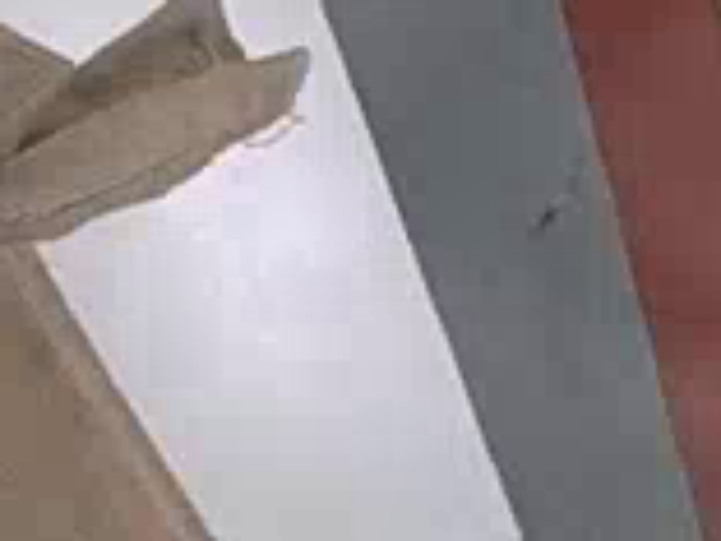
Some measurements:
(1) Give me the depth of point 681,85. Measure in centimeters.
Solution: 274.2 centimeters, roughly.
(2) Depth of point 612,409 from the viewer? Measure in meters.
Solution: About 2.583 meters from the camera.
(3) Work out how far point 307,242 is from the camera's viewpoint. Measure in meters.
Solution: The camera is 0.544 meters from point 307,242.
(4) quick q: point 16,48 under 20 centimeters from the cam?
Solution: no
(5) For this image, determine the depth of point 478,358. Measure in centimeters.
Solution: Its depth is about 212.9 centimeters.
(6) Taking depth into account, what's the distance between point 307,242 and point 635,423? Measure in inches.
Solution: Estimated: 90.8 inches.
